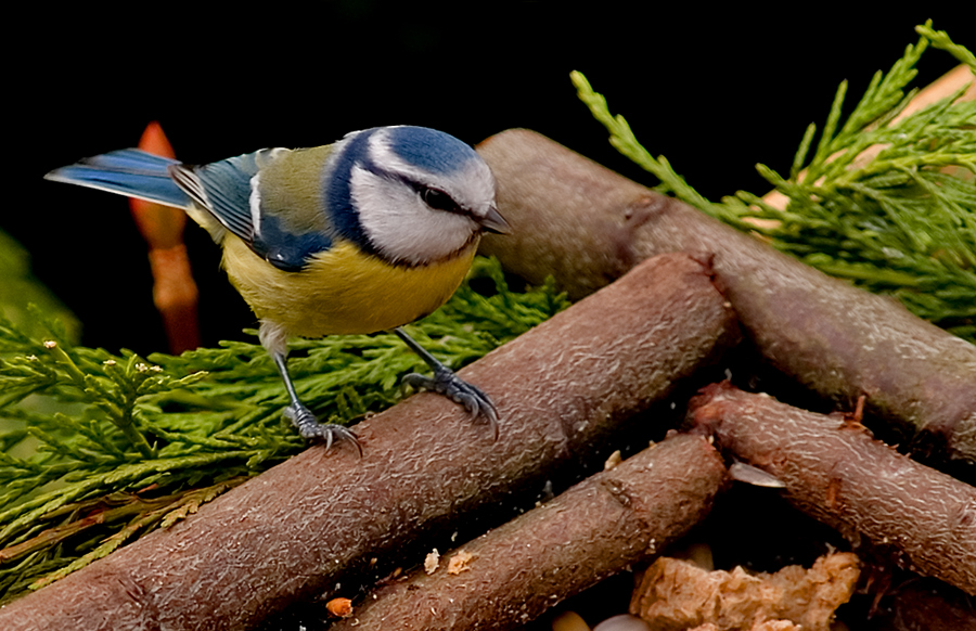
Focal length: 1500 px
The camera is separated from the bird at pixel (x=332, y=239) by 12.2 in.
